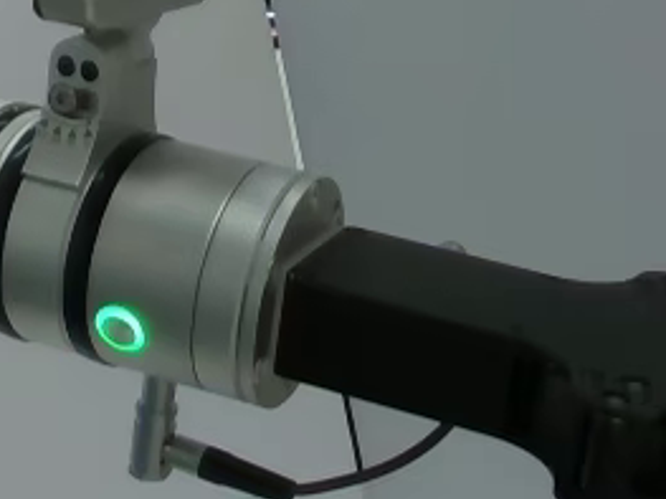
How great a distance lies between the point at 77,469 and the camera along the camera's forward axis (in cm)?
93.8

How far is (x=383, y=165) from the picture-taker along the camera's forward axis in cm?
94.8

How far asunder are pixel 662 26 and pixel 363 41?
25.2cm

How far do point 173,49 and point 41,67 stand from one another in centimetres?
8.9

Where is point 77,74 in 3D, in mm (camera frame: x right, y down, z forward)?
(-56, -39, 337)

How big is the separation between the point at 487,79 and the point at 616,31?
0.347 feet

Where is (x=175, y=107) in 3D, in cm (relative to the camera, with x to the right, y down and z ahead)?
(-10.2, -9.2, 99.1)

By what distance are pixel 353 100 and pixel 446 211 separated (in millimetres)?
112

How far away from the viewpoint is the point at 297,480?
1005 mm

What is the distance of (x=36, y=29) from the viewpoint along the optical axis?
3.124 ft

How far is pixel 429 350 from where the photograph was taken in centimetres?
33.0

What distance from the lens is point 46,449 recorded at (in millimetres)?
931

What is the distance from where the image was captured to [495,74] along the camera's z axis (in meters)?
0.844

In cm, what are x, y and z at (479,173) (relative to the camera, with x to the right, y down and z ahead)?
(8.3, -4.3, 86.9)

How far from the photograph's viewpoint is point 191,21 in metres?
1.001

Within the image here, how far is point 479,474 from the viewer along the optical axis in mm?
914
